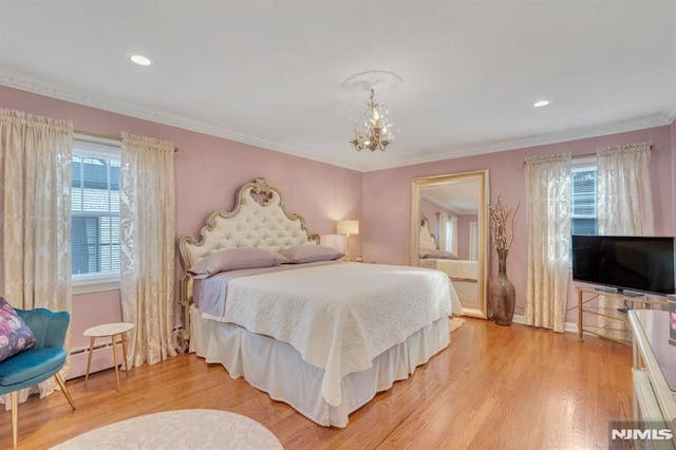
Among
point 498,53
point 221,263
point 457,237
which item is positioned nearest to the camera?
point 498,53

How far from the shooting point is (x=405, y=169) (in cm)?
530

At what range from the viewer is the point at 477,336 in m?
3.68

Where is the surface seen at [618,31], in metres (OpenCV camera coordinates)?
(1.67, -1.15, 1.80)

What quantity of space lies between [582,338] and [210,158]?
483 centimetres

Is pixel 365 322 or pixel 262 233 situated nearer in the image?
pixel 365 322

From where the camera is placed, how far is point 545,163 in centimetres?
386

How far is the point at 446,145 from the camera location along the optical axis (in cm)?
434

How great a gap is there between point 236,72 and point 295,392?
2420mm

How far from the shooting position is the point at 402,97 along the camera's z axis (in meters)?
2.73

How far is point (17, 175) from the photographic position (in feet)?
7.63

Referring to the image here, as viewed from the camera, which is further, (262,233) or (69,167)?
(262,233)

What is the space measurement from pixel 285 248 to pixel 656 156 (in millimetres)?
4393

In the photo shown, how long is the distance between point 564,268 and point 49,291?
5265mm

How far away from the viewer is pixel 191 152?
11.2 ft

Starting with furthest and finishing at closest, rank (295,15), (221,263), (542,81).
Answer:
(221,263)
(542,81)
(295,15)

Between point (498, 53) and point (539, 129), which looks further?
point (539, 129)

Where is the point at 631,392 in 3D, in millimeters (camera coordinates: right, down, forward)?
(2277, 1300, 2348)

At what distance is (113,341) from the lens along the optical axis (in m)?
2.45

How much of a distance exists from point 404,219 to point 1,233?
4797 millimetres

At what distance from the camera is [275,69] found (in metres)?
2.25

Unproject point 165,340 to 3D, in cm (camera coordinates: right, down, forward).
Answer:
(-176, 118, 309)

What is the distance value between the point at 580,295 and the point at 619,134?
1894mm
